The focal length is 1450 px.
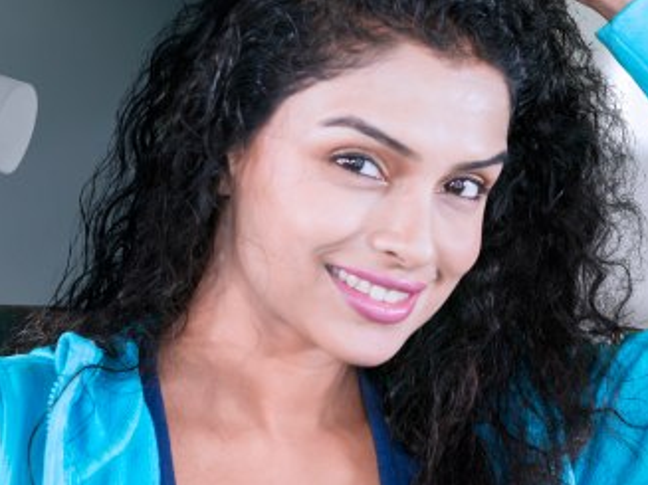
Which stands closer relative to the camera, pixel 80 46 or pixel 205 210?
pixel 205 210

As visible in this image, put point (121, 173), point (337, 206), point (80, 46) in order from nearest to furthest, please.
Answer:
1. point (337, 206)
2. point (121, 173)
3. point (80, 46)

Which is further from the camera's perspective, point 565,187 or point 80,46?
point 80,46

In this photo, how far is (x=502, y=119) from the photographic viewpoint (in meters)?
1.12

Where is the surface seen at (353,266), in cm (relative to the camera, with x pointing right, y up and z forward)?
(2, -2, 107)

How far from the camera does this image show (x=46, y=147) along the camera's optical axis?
521 cm

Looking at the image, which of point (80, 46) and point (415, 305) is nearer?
point (415, 305)

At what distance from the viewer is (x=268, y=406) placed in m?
1.19

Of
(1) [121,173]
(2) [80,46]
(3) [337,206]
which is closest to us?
(3) [337,206]

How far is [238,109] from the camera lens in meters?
1.15

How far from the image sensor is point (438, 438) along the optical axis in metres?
1.21

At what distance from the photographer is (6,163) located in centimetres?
100

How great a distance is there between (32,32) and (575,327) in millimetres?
4278

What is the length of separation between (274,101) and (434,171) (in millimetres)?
145

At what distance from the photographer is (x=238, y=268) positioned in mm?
1209

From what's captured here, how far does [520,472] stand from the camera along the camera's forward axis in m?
1.19

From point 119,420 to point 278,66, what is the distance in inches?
11.7

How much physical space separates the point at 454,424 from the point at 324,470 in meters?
0.12

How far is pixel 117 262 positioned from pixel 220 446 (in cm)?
20

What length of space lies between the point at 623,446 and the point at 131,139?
492 millimetres

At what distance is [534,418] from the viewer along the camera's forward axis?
4.05ft

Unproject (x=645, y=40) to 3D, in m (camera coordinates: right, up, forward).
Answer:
(0.24, 0.15, 1.09)

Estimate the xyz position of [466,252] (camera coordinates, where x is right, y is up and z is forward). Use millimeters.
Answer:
(108, -7, 1103)
